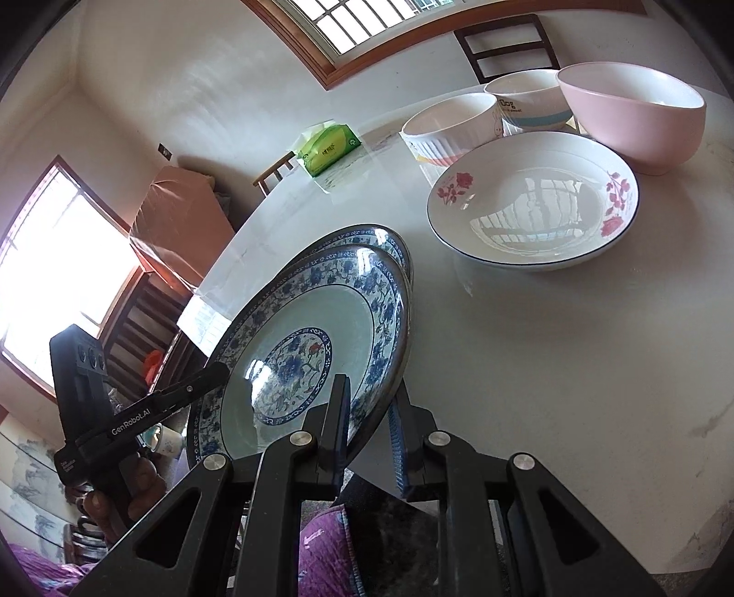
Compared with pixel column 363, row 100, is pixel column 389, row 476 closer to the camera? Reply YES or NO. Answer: YES
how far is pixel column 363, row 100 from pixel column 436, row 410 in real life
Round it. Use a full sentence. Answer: As the crow flies, pixel column 436, row 410 to pixel column 363, row 100 is 138 centimetres.
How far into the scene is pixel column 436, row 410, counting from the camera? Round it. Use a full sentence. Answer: Pixel column 436, row 410 sits 15 centimetres from the camera.
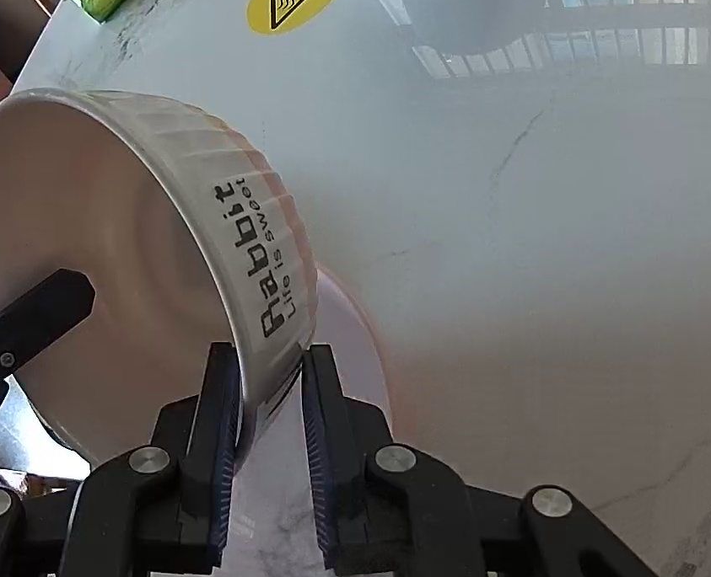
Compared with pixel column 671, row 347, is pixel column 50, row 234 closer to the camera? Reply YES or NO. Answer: YES
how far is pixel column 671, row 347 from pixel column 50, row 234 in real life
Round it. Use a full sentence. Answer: As the crow flies, pixel column 50, row 234 to pixel column 671, row 347 is 23 centimetres.
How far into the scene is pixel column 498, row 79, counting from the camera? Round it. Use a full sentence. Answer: Pixel column 498, row 79 sits 25 centimetres from the camera.
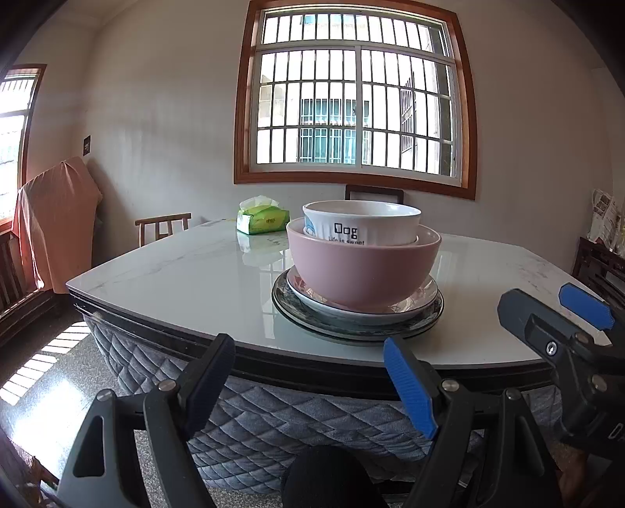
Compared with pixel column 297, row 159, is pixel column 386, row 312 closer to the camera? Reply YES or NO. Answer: YES
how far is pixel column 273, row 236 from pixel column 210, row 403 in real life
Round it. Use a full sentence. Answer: As the crow flies, pixel column 210, row 403 to pixel column 273, row 236 is 57 centimetres.
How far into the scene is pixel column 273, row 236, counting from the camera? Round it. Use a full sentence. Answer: Pixel column 273, row 236 sits 62 centimetres from the camera.
